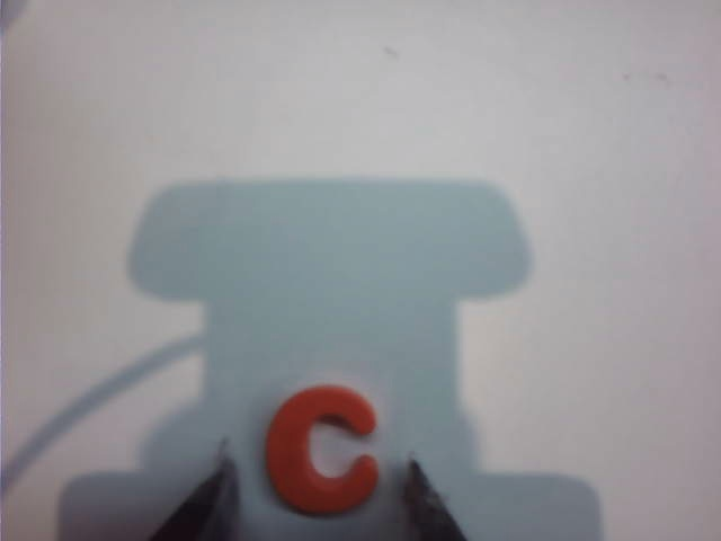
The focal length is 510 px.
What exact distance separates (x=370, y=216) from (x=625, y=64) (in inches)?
2.57

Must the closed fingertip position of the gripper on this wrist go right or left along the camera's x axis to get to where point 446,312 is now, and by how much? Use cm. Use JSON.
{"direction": "right", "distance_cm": 2.6}

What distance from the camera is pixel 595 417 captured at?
0.349 feet

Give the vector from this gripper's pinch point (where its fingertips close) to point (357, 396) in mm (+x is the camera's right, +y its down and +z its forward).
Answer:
(7, -12, 7)

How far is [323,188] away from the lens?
0.361 ft

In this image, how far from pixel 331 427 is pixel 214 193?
55mm

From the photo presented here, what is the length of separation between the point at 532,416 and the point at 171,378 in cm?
7.5

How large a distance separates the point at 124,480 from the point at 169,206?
0.187 ft

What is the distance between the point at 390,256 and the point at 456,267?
14 mm

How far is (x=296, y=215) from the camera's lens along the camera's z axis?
0.110 metres

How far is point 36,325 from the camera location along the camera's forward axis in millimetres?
107

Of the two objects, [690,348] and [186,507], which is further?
[690,348]

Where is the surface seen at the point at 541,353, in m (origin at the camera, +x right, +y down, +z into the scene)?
(0.036, 0.018, 0.107)

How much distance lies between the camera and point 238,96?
112 millimetres

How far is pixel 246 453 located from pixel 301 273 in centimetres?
3.9

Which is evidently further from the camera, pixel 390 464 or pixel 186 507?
pixel 390 464

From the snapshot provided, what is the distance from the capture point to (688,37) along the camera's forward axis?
11.3 centimetres

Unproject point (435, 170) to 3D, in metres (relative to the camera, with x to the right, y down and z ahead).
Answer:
(0.015, -0.021, 0.111)

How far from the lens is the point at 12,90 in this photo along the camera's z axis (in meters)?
0.111

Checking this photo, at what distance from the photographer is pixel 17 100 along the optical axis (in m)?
0.111

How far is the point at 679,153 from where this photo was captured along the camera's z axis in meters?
0.111

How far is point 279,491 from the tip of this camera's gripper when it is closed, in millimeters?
11

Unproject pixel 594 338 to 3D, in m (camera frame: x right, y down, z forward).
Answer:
(0.048, 0.015, 0.108)
